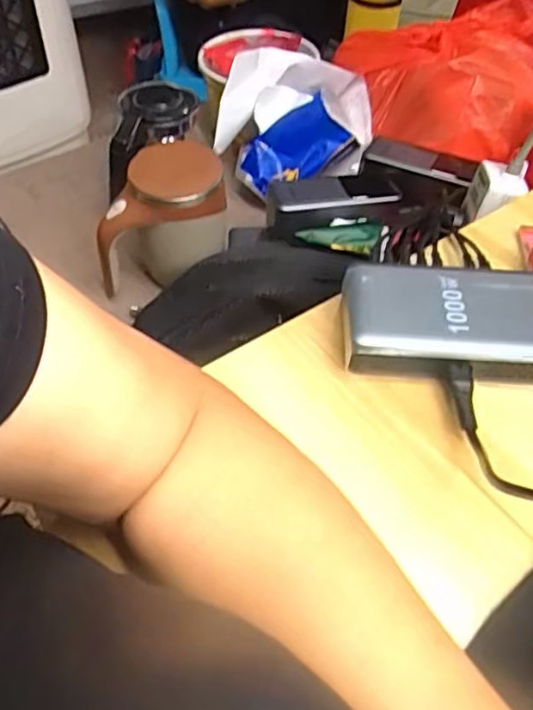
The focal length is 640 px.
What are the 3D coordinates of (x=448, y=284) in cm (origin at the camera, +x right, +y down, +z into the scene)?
(11.4, -4.4, 39.9)

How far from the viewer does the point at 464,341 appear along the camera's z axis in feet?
1.24

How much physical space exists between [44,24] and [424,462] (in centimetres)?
98.4

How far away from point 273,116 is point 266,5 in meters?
0.71

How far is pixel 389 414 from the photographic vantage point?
14.75 inches

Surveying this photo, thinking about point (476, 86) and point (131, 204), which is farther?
point (476, 86)

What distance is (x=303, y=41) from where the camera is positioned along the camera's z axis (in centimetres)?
80.3

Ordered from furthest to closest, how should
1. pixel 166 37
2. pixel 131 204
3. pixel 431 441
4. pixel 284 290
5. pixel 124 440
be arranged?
pixel 166 37 → pixel 131 204 → pixel 284 290 → pixel 431 441 → pixel 124 440

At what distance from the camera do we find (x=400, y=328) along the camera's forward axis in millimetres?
380

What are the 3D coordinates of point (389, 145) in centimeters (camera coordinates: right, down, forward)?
(13.3, -22.7, 67.8)

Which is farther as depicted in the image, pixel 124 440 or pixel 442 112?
pixel 442 112

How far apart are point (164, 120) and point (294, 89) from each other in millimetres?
162

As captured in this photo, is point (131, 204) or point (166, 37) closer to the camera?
point (131, 204)

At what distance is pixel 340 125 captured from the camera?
2.266 feet

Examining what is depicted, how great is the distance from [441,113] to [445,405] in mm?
413

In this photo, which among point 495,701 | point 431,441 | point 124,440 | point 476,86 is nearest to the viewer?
point 495,701

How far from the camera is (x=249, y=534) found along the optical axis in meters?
0.23

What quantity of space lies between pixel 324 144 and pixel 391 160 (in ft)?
0.27

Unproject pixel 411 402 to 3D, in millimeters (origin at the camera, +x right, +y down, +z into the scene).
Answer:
(85, 28, 380)

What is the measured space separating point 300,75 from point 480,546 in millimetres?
572

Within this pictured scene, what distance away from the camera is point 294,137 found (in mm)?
705

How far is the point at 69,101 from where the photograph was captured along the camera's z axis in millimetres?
1106

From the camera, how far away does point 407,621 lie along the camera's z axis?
0.677ft
